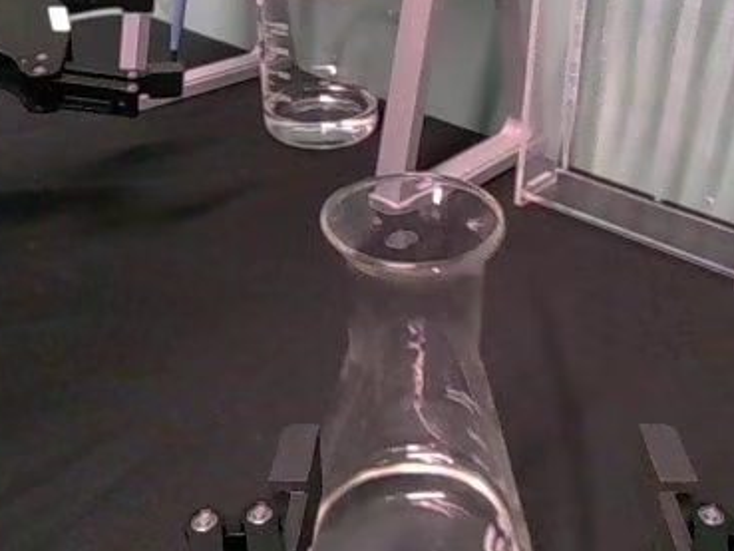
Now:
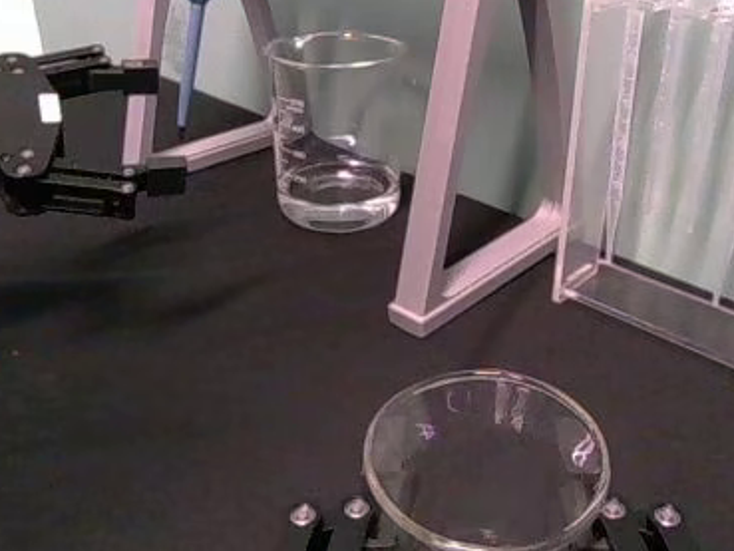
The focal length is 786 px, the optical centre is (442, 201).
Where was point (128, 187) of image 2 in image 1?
[132, 88]
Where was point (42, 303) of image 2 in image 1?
[51, 206]
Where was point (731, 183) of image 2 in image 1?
[673, 95]
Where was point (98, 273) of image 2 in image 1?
[101, 182]
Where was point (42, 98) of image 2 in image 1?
[52, 10]
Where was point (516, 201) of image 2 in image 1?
[483, 123]
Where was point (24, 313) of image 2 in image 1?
[36, 214]
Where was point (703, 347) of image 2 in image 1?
[645, 237]
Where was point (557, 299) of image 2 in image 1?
[519, 202]
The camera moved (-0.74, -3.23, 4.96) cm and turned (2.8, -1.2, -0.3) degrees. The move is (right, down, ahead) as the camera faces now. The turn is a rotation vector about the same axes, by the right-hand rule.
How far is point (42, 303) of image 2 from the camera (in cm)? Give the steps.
Same point in image 1: (51, 206)
Lens distortion: small
With the camera's turn undone = (51, 206) rotated by (-2.8, 1.2, 0.3) degrees = (71, 242)
Shift in y = 242 - 303 = -61 px
Pixels from centre = 242 - 201 = 41 px
Depth = (focal length * move down - pixels from centre * move ahead) / shift = (786 * (-3.23) - 41 * 4.96) / (-61) = (-2538.78 - 203.36) / (-61) = -2742.14 / (-61) = 45.0 cm
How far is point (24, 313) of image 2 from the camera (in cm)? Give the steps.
Same point in image 1: (36, 214)
Lens distortion: small
With the camera's turn undone = (36, 214) rotated by (-2.8, 1.2, 0.3) degrees = (56, 250)
Shift in y = 250 - 313 = -63 px
Pixels from centre = 250 - 201 = 49 px
Depth = (focal length * move down - pixels from centre * move ahead) / shift = (786 * (-3.23) - 49 * 4.96) / (-63) = (-2538.78 - 243.04) / (-63) = -2781.82 / (-63) = 44.2 cm
